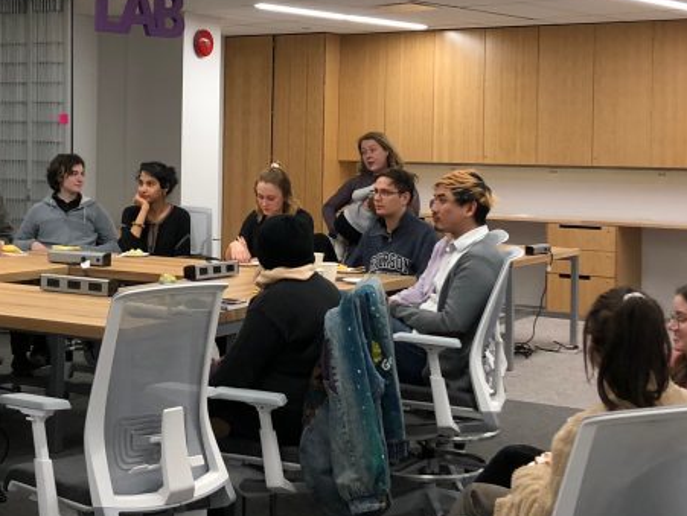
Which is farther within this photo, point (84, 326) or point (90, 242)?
point (90, 242)

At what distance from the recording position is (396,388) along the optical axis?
13.9ft

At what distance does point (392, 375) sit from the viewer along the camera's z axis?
13.8 feet

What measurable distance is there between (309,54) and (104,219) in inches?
241

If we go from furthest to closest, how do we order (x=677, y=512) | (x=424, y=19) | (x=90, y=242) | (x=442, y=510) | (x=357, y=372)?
(x=424, y=19), (x=90, y=242), (x=442, y=510), (x=357, y=372), (x=677, y=512)

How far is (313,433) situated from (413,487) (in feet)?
5.36

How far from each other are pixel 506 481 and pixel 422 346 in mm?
1270

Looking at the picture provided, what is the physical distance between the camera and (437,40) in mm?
12595

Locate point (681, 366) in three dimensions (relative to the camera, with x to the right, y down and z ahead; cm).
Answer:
(90, 29, 351)

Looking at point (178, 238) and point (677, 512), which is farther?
point (178, 238)

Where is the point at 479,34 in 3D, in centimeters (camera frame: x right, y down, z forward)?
(132, -220, 1240)

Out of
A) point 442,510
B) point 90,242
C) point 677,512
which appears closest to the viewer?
point 677,512

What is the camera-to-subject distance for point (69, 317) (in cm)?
459

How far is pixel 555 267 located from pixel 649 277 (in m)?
1.11

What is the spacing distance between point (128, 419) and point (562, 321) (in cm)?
842

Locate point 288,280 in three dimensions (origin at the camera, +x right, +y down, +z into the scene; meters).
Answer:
(-0.19, 0.08, 4.28)

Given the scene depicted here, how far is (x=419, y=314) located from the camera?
5.00 metres

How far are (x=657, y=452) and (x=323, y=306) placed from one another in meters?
1.90

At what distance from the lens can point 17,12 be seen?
10185 mm

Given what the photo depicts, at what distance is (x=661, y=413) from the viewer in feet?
8.00

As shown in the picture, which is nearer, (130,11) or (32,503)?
(32,503)

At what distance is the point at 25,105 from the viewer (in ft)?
33.5

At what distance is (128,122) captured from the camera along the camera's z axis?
12.5 metres
